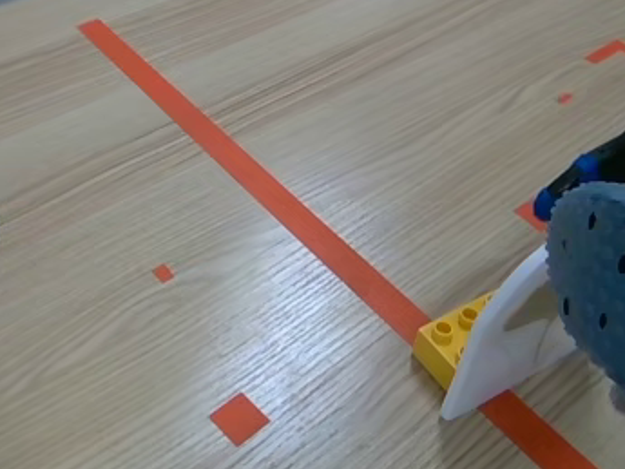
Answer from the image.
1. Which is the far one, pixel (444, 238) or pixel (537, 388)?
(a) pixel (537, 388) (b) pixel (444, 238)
b
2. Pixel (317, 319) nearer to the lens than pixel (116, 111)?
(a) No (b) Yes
b
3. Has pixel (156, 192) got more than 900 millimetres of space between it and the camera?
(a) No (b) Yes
a
